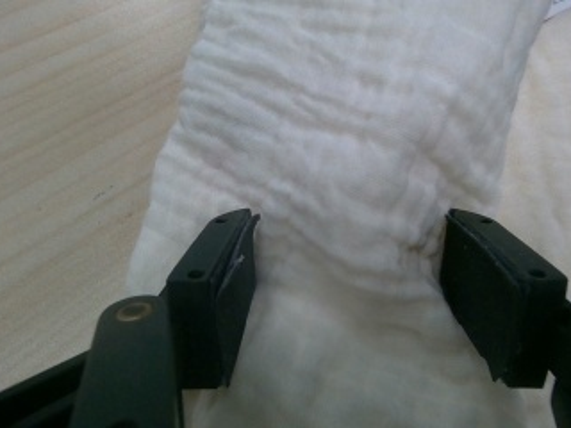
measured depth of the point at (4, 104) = 127 millimetres.
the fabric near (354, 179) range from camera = 98 millimetres.
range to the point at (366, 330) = 91 millimetres.
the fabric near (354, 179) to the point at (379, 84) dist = 35 millimetres.
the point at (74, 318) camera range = 106 millimetres.
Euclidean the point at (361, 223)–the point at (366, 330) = 26 millimetres.
